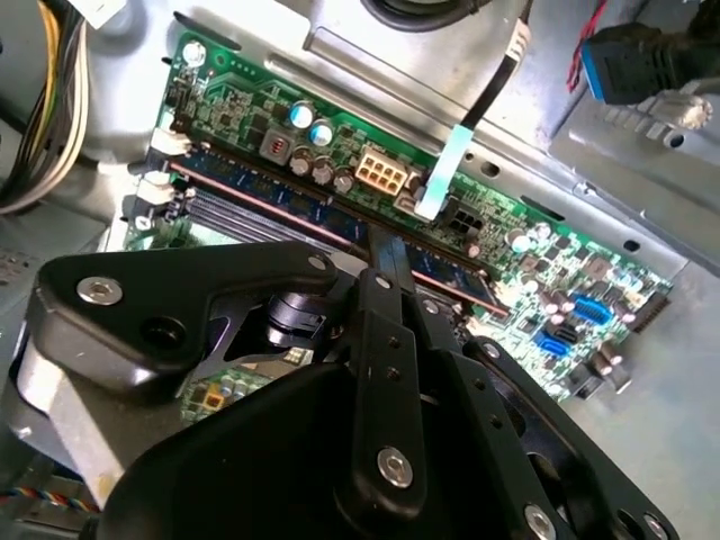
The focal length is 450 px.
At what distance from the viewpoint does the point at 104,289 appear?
7.0 centimetres

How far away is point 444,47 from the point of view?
6.92 inches

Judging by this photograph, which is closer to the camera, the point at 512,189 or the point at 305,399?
the point at 305,399

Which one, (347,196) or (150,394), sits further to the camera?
(347,196)

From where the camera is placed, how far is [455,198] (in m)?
0.190

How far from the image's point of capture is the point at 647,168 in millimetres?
136

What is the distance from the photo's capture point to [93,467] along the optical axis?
61mm

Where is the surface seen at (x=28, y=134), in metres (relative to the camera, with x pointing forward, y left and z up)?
(0.168, 0.126, 0.051)

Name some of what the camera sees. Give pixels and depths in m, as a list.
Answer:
- ram (282, 201): 0.159 m

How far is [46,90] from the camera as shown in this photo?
0.165 meters

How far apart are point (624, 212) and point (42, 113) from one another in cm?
21.3

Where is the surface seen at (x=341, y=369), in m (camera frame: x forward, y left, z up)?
(0.088, 0.003, -0.020)

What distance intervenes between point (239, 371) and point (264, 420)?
171 mm

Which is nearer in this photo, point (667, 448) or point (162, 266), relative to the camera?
point (162, 266)

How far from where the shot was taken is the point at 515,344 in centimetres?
23.1

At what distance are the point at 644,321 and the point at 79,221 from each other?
271 millimetres

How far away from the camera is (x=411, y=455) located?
0.216 ft
